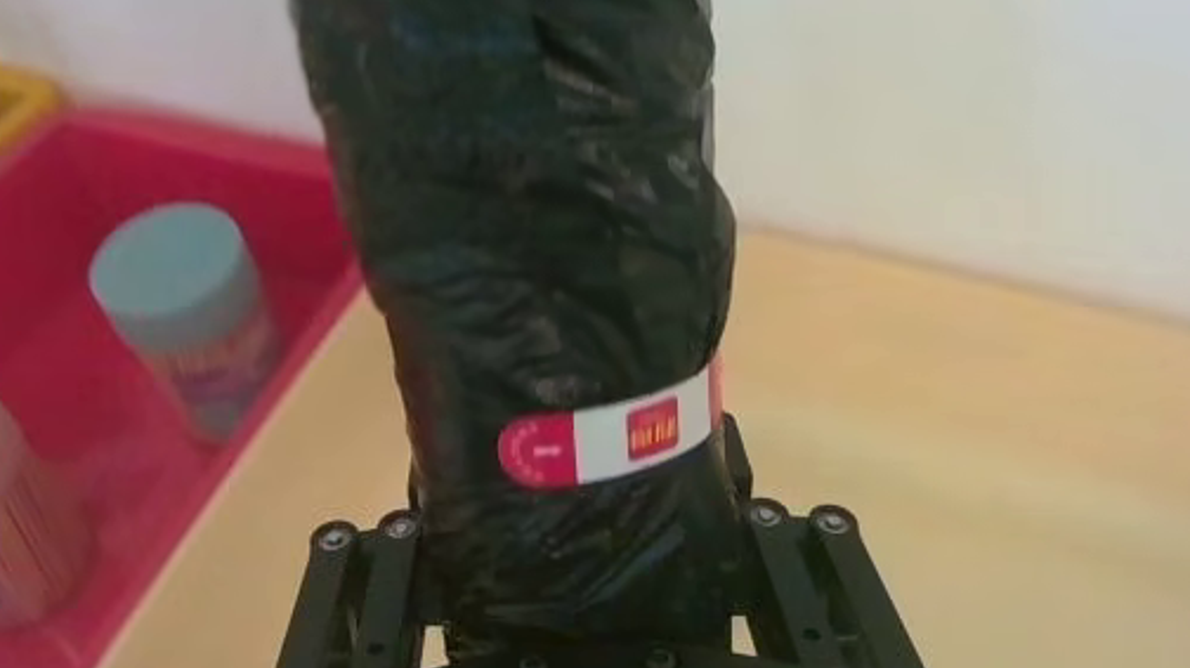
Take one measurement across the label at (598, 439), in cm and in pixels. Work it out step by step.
Actual size ≈ 2.9 cm
Edges: (504, 466), (718, 406)
Size in the image = sqrt((718 - 504)^2 + (466 - 406)^2) = 222 px
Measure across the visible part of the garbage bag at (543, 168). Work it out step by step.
Actual size ≈ 4.1 cm
Edges: (338, 185), (710, 155)
Size in the image = sqrt((710 - 338)^2 + (185 - 155)^2) = 373 px
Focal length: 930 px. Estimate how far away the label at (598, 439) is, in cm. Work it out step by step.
Depth = focal length * actual size / size in the image = 930 * 2.9 / 222 = 12.1 cm
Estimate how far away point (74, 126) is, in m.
0.378
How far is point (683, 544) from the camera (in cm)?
12.8
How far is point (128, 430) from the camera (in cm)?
35.1
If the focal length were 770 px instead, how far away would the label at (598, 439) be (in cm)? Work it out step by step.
Depth = focal length * actual size / size in the image = 770 * 2.9 / 222 = 10.1 cm
